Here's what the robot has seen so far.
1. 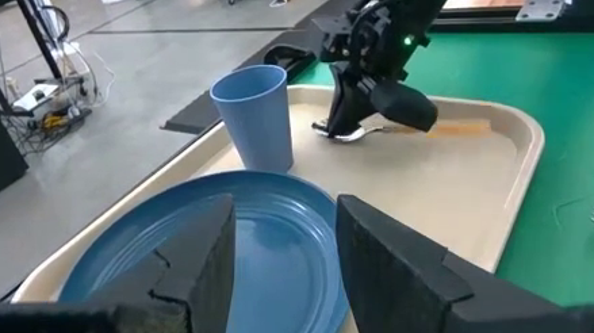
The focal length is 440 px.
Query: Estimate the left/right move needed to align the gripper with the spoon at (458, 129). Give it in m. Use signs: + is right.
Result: 0.224
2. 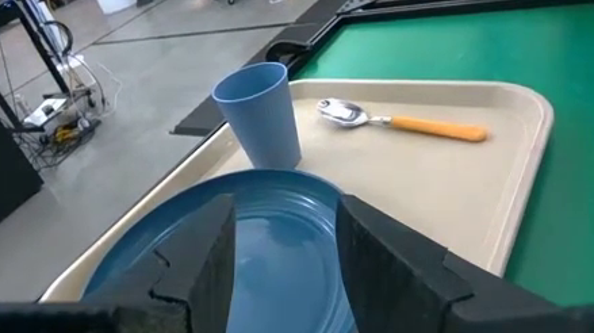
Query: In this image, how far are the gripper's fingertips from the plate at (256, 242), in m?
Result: 0.308
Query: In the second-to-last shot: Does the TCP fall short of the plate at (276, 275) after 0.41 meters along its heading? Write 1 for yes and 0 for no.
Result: 0
